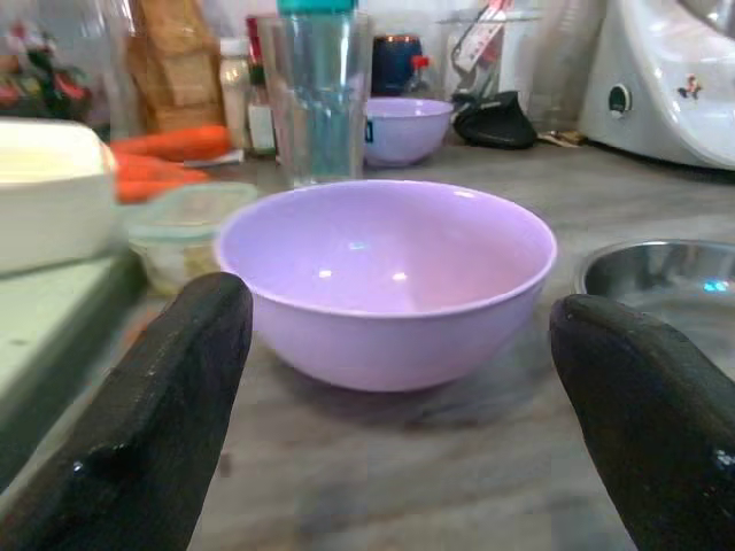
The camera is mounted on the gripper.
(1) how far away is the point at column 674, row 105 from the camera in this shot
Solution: Somewhere near 18.1 in.
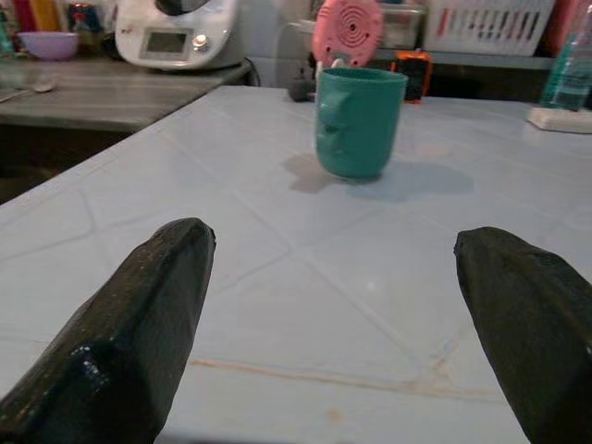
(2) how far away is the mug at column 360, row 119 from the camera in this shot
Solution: Somewhere near 12.7 in.
